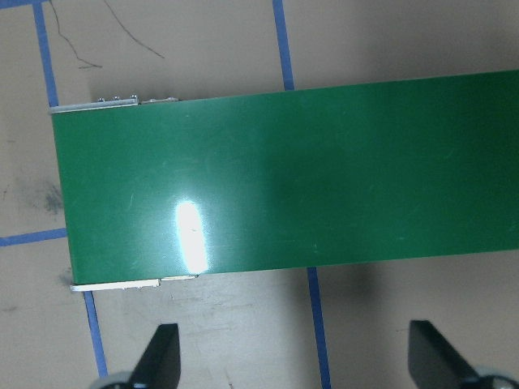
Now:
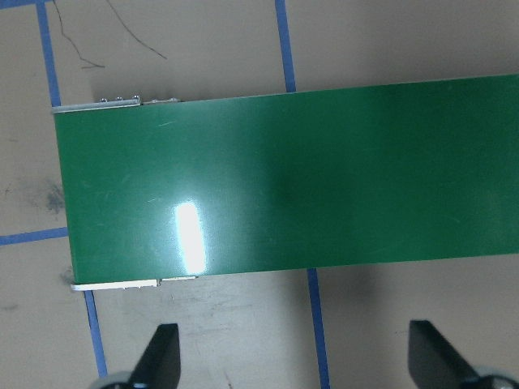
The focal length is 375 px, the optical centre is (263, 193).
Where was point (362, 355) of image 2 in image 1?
[362, 353]
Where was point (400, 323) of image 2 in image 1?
[400, 322]
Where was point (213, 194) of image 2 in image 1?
[212, 193]
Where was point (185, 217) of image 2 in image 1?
[185, 216]
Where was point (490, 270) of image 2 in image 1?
[490, 267]
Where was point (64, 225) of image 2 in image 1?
[63, 226]
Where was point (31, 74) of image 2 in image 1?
[28, 75]
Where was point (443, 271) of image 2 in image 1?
[443, 268]
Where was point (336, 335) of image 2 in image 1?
[336, 334]
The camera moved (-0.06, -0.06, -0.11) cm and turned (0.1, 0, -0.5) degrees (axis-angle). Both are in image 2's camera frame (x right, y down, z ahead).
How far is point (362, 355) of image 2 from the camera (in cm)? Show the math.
Same point in image 1: (362, 353)
Lens distortion: small
With the camera's turn undone = (362, 353) rotated by (-0.1, 0, 0.5) degrees = (361, 355)
Shift in x = 361 - 362 = -1 px, too small to triangulate
Estimated depth ≈ 40.3 cm
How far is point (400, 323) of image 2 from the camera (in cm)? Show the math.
Same point in image 1: (400, 322)
Lens distortion: small
With the camera's turn undone = (400, 322) rotated by (-0.1, 0, 0.5) degrees = (399, 324)
Shift in x = 399 - 400 = -1 px, too small to triangulate
Estimated depth ≈ 39.9 cm
